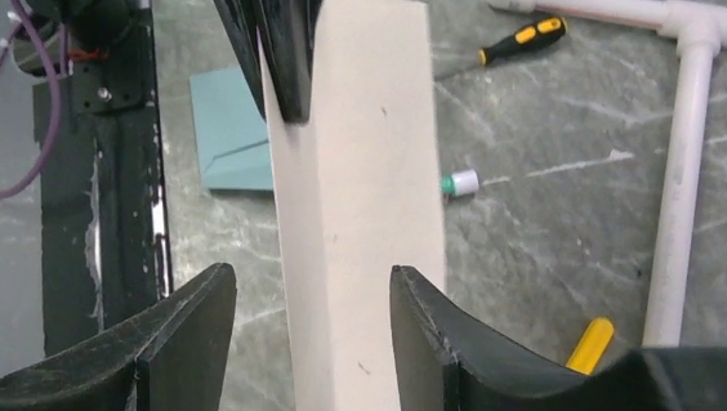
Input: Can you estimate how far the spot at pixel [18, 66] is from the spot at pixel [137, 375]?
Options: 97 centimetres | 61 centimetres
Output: 61 centimetres
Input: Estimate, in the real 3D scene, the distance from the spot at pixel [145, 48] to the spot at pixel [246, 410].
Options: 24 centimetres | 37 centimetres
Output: 37 centimetres
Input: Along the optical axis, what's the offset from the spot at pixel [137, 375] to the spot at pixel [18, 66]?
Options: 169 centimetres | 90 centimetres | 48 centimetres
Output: 48 centimetres
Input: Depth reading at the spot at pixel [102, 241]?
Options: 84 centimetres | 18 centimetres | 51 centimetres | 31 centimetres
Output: 51 centimetres
